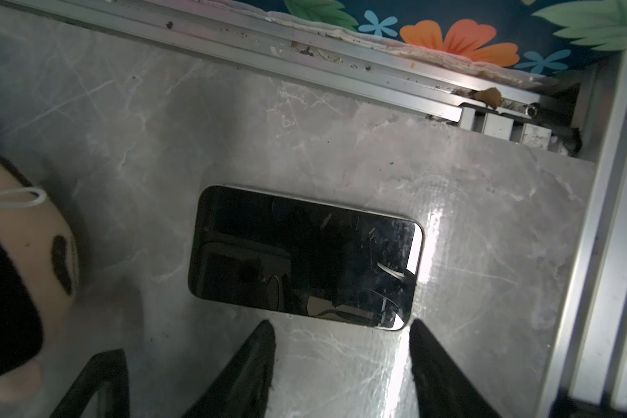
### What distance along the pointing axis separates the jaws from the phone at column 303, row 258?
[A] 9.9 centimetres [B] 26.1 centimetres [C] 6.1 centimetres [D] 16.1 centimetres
C

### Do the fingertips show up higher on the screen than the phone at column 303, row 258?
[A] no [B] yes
A

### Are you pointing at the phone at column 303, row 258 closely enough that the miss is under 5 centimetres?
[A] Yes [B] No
A

